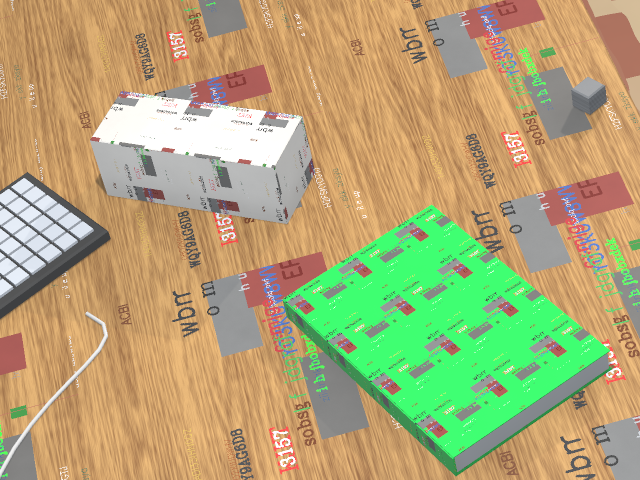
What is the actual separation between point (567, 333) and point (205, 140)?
0.396 meters

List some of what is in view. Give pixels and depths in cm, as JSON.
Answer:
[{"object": "block", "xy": [589, 95], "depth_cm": 196.8}]

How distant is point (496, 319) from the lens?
1787 millimetres

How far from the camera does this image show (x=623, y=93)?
199.7 cm

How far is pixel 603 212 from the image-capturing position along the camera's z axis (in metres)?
1.889

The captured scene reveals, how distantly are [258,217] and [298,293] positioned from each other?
132 millimetres

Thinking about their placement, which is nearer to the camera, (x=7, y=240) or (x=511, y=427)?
(x=511, y=427)

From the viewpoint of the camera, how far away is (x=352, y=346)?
179.2 centimetres

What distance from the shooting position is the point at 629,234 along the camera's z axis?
1.865 m

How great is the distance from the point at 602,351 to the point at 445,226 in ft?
0.685

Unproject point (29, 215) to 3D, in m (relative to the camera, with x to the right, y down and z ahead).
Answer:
(-0.274, -0.023, 1.987)

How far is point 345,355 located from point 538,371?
0.166 m

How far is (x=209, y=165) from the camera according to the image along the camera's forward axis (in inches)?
75.81

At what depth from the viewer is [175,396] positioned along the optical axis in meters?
1.817

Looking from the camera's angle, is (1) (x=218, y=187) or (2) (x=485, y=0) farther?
(2) (x=485, y=0)

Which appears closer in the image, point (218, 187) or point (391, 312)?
point (391, 312)

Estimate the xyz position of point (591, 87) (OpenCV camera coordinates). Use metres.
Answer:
(0.255, -0.143, 1.976)

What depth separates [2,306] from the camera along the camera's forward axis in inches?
75.29
